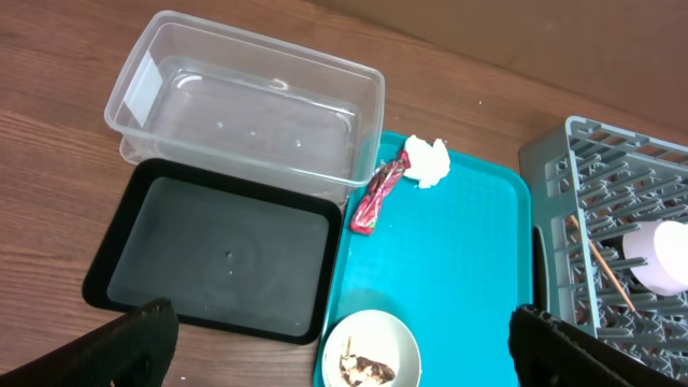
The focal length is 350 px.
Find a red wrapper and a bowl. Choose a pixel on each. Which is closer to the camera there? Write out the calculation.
Red wrapper: at (388, 176), depth ≈ 51.1 cm
Bowl: at (371, 334), depth ≈ 44.5 cm
Compare the depths: 44.5 < 51.1
Answer: bowl
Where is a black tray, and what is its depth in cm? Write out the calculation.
Pixel: (220, 242)
Edge pixels: (108, 229), (330, 272)
Apparent size = √((330 − 108)² + (272 − 229)²) = 226 px
Actual size ≈ 27.1 cm
Depth = focal length × actual size ÷ apparent size = 350 × 27.1 ÷ 226 = 42.0 cm
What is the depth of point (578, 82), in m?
0.705
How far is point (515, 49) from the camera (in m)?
0.664
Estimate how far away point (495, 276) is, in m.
0.535
